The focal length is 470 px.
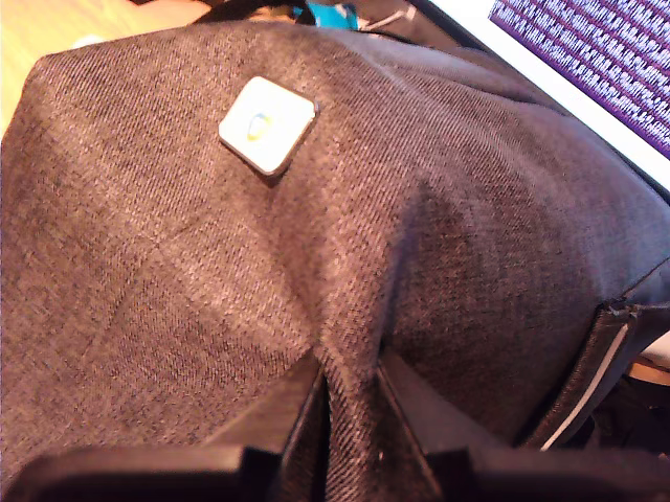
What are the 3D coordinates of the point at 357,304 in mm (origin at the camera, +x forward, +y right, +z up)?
(128, 4, -14)

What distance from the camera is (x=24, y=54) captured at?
1.581 feet

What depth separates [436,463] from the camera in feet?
0.23

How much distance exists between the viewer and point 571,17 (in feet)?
1.36

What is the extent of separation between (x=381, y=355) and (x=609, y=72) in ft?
1.34

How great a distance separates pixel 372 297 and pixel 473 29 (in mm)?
443

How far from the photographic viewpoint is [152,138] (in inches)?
6.87

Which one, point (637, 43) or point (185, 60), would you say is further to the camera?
point (637, 43)

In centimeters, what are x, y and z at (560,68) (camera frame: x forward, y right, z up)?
(43.8, 20.1, 17.1)

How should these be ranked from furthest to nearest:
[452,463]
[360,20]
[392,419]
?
[360,20] > [392,419] > [452,463]

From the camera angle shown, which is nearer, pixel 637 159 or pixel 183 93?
pixel 183 93

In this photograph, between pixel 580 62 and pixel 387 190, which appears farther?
pixel 580 62

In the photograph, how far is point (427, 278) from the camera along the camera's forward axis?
145 millimetres

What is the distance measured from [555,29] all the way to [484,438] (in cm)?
44.9

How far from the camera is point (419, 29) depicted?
0.65 meters

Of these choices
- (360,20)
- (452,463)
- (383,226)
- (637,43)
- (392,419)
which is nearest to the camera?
(452,463)

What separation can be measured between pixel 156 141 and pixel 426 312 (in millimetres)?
115

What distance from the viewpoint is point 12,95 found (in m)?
0.45

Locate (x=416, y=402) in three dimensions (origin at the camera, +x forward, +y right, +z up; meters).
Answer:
(0.094, 0.015, -0.029)

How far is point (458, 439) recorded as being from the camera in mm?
80

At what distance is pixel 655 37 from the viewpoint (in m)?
0.38

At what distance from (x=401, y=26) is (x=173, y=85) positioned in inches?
21.46
